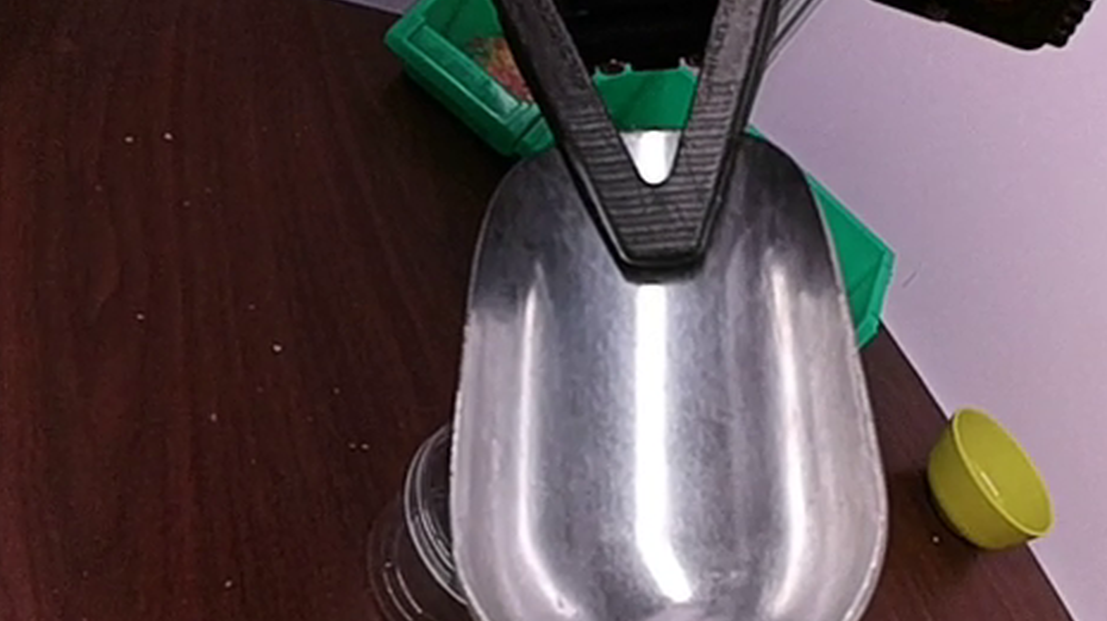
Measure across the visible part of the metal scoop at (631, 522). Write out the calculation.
Real span ≈ 6.2 cm
Edge pixels: (456, 536), (883, 504)
Span in pixels = √((883 − 456)² + (536 − 504)²) = 428 px
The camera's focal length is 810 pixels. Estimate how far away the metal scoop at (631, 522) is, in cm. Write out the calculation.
Depth = focal length × real span / span in pixels = 810 × 6.2 / 428 = 11.7 cm
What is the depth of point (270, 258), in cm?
34.7
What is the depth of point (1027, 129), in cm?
64.6
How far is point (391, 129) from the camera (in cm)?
47.1
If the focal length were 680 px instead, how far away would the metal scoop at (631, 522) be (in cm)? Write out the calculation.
Depth = focal length × real span / span in pixels = 680 × 6.2 / 428 = 9.9 cm
